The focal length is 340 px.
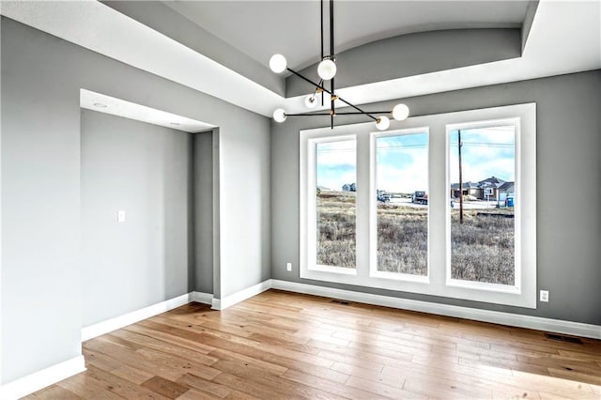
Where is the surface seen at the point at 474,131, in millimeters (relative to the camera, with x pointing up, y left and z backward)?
(775, -1982, -3861)

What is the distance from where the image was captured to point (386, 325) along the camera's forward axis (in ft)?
11.9

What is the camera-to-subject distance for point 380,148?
4.41m

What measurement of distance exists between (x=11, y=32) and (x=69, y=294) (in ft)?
6.25

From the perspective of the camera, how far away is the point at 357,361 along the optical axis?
9.27 feet

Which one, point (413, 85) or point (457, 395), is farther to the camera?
point (413, 85)

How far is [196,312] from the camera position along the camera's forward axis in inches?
161

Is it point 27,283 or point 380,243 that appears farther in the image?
point 380,243

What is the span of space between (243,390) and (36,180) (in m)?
2.11

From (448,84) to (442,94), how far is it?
0.27 m

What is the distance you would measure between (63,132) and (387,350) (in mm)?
3204

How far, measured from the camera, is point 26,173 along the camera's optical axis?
7.80 feet

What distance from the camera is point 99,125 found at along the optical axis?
133 inches

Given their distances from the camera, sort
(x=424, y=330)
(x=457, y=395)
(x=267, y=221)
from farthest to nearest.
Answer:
(x=267, y=221)
(x=424, y=330)
(x=457, y=395)

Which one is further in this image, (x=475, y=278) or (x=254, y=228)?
(x=254, y=228)

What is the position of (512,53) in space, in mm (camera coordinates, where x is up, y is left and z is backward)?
(1288, -1868, -2994)

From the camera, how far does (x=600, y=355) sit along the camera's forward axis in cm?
291

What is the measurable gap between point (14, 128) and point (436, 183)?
3.91 meters

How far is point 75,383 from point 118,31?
263 cm

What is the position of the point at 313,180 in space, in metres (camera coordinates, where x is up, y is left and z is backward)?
(0.28, -0.18, -4.93)

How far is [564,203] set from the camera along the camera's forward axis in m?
3.34

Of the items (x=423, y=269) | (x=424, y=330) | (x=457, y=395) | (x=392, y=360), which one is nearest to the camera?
(x=457, y=395)

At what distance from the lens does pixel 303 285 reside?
4.86m
